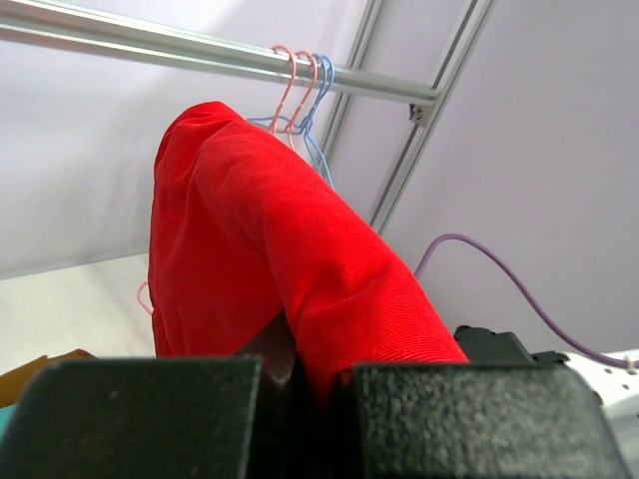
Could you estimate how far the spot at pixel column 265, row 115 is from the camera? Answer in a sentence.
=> From the lens, the spot at pixel column 265, row 115 is about 86 centimetres away.
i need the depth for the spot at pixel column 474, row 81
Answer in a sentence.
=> The z-distance from the camera to the spot at pixel column 474, row 81 is 75 centimetres.
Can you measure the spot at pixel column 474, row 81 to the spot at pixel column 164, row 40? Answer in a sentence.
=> The distance from the spot at pixel column 474, row 81 to the spot at pixel column 164, row 40 is 60 centimetres.
